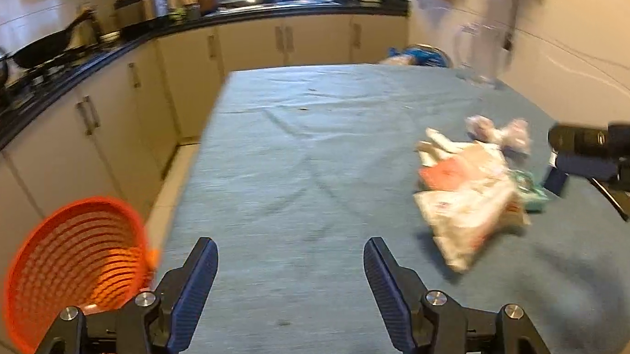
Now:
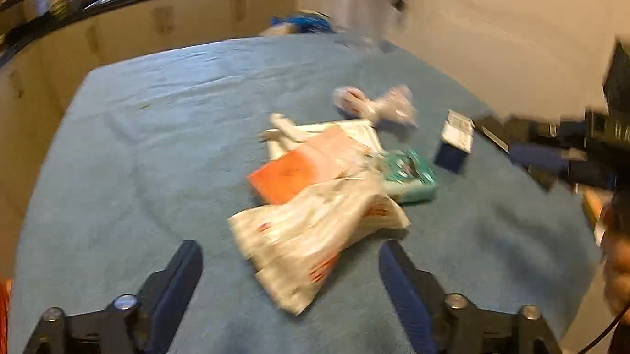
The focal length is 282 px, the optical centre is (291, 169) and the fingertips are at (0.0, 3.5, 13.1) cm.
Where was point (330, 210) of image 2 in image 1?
[484, 199]
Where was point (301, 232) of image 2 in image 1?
[465, 212]
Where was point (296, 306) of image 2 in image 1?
[460, 267]
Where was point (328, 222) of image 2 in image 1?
[484, 206]
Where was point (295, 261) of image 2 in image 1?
[462, 231]
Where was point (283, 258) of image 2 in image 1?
[454, 228]
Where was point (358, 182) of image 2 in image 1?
[501, 181]
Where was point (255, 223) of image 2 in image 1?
[434, 201]
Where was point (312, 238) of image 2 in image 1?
[474, 217]
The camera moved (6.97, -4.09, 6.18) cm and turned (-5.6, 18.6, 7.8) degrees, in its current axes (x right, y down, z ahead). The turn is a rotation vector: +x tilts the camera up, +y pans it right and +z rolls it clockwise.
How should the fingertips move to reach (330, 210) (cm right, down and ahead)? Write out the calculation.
Match in image 1: (484, 199)
Lens distortion: noticeable, but triangulation still works here
Corrected for the turn = (484, 199) rotated by (5.6, -18.6, -7.8) degrees = (371, 152)
Parallax in y = 152 - 210 = -58 px
Pixels from centre = 152 - 169 = -17 px
Depth = (focal length * move down - pixels from centre * move ahead) / parallax = (282 * (-4.09) - (-17) * 6.18) / (-58) = (-1153.38 - (-105.06)) / (-58) = -1048.32 / (-58) = 18.1 cm
Right of the camera = (x - centre x) * depth / focal length = (330 - 291) * 18.1 / 282 = 2.5 cm
Down from the camera = (y - centre y) * depth / focal length = (210 - 169) * 18.1 / 282 = 2.6 cm
Offset = (right, down, depth) - fingertips = (2.5, 2.6, 18.1) - (0.0, 3.5, 13.1) = (2.5, -0.9, 5.0) cm
Between the fingers? no
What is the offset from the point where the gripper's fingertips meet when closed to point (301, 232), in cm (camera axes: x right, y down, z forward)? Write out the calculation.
Match in image 1: (465, 212)
Lens distortion: noticeable, but triangulation still works here
Corrected for the turn = (465, 212) rotated by (5.6, -18.6, -7.8) degrees = (358, 165)
Parallax in y = 165 - 232 = -67 px
Pixels from centre = 165 - 169 = -4 px
Depth = (focal length * move down - pixels from centre * move ahead) / parallax = (282 * (-4.09) - (-4) * 6.18) / (-67) = (-1153.38 - (-24.72)) / (-67) = -1128.66 / (-67) = 16.8 cm
Right of the camera = (x - centre x) * depth / focal length = (301 - 291) * 16.8 / 282 = 0.6 cm
Down from the camera = (y - centre y) * depth / focal length = (232 - 169) * 16.8 / 282 = 3.8 cm
Offset = (right, down, depth) - fingertips = (0.6, 3.8, 16.8) - (0.0, 3.5, 13.1) = (0.6, 0.3, 3.7) cm
Between the fingers? no
